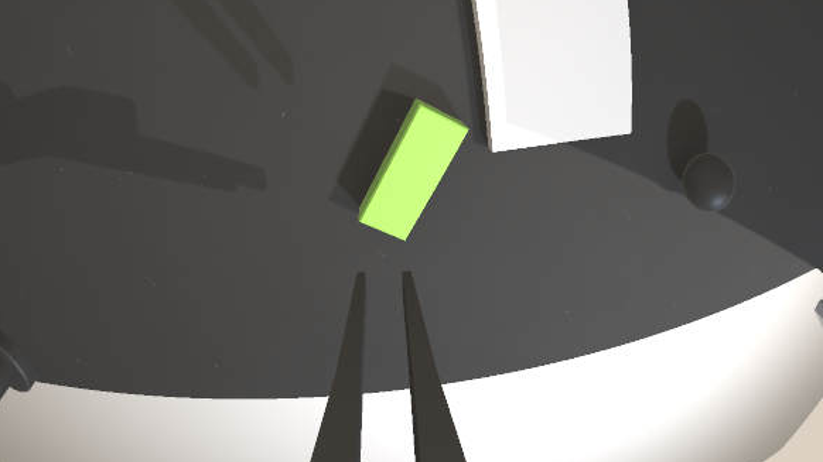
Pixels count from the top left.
To line the hand up with the ball, how far left or right, and how far up or down? Report lengths in inches. Positive means right and down.
+8.0, -1.3
Follow the gripper's pointing line: does it get within 2 in of the tile @ x=553, y=60?
No
Gripper fingertips — closer to the block @ x=412, y=170 or the spot at pixel x=772, y=144?
block @ x=412, y=170
With respect to the gripper, is the spot at pixel x=768, y=127 located on the left or on the right?
right
Say the move that gets the fingers lined up with the spot at pixel x=341, y=50. Report lengths in inches. Count right and down as positive.
-0.9, -3.6
How far does the hand have to reach forward to get level with the tile @ x=553, y=60? Report lengths in inches.
2.5
